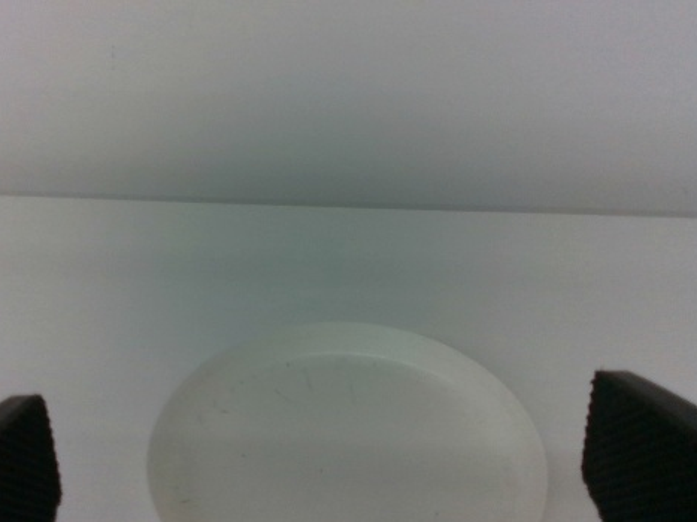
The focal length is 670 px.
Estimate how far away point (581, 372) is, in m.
0.403
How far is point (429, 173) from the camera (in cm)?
64.3
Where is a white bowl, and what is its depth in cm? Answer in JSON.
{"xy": [345, 434], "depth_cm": 34.8}
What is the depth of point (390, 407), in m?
0.366
